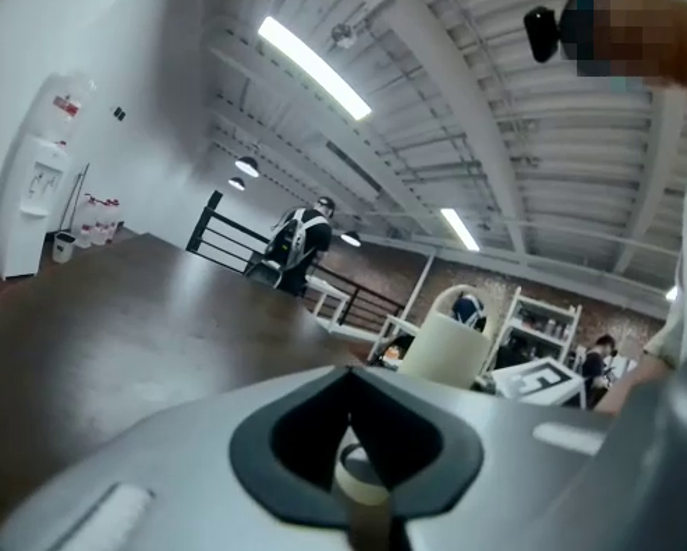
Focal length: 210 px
The spot at (282, 317) sits 0.71 m from the camera.
As the crow flies, the spot at (364, 141) to the spot at (478, 129) is 1.72 m.
In camera coordinates, the spot at (519, 257) has a depth of 2.78 m.
The range from the camera to the spot at (393, 269) is 4.82 m.
